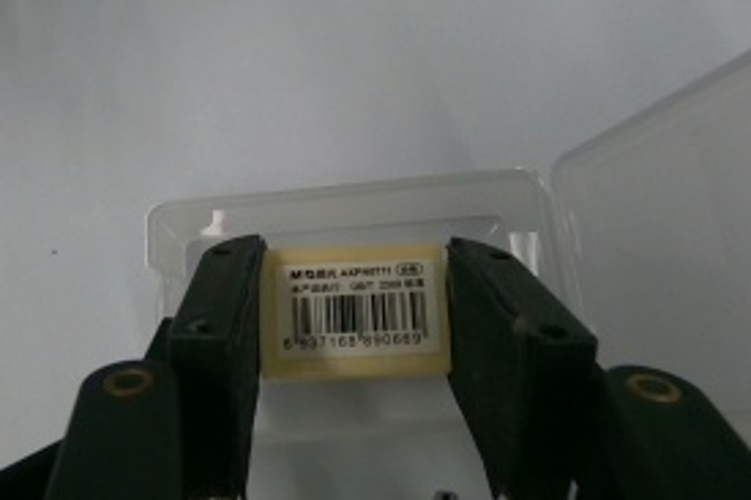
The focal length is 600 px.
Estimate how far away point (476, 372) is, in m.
0.078
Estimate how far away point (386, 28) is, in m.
0.140
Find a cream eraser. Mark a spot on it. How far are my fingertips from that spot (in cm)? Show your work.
Where the fingertips would meet: at (341, 274), depth ≈ 11.2 cm
Cream eraser: at (359, 282), depth ≈ 8.8 cm
Forward = object depth − fingertip depth = 8.8 − 11.2 = -2.4 cm
Right of the fingertips ≈ 0.1 cm
Down from the fingertips ≈ 0.0 cm
Total distance = √(forward² + right² + down²) = √((-2.4)² + 0.1² + 0.0²) = 2.4 cm
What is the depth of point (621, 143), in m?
0.127
